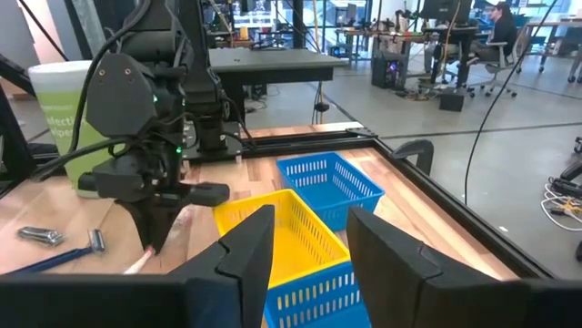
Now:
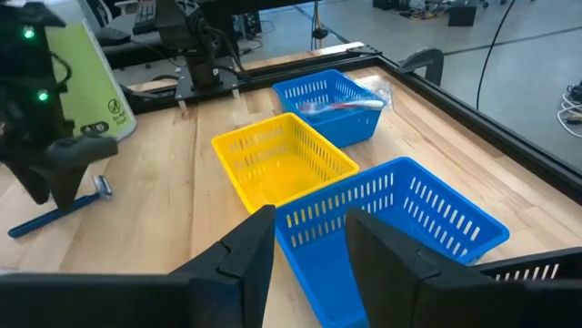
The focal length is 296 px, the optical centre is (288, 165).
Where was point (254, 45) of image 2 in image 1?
[258, 105]
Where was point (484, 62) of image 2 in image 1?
[472, 146]
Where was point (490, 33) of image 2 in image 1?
[477, 120]
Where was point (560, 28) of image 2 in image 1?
[539, 124]
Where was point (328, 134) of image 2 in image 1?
[324, 213]
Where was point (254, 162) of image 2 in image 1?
hidden
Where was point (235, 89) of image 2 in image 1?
[238, 155]
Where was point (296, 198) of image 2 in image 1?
[292, 279]
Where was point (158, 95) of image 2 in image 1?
hidden
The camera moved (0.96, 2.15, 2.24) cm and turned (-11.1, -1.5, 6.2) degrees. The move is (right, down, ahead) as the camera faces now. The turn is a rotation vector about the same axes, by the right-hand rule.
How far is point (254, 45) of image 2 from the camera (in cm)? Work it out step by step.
In image 1: (258, 105)
Lens distortion: small
With the camera's turn undone = (258, 105) rotated by (11.1, 1.5, -6.2) degrees = (254, 46)
Disparity in y = 46 - 45 = 1 px, too small to triangulate
Estimated depth: about 358.3 cm
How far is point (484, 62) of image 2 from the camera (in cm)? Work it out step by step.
In image 1: (472, 146)
Lens distortion: small
With the camera's turn undone = (472, 146) rotated by (11.1, 1.5, -6.2) degrees = (484, 64)
Disparity in y = 64 - 62 = 2 px, too small to triangulate
Estimated depth: about 262.4 cm
